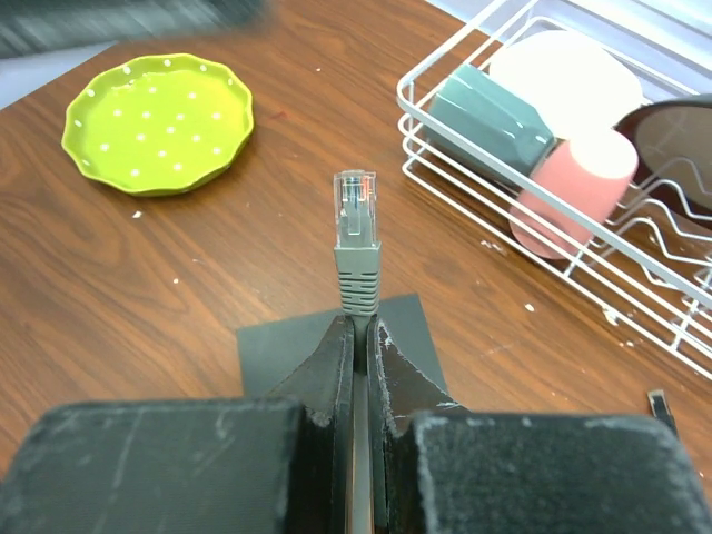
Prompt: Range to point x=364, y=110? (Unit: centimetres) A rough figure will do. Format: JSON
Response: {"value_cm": 51}

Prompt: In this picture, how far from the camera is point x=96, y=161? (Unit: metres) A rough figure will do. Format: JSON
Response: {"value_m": 0.45}

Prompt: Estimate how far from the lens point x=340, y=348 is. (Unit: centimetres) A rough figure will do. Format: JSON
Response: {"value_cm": 11}

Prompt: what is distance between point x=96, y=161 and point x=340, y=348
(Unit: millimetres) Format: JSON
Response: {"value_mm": 450}

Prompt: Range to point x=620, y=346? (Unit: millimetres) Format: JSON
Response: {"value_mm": 402}

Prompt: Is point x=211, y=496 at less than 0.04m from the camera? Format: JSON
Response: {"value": true}

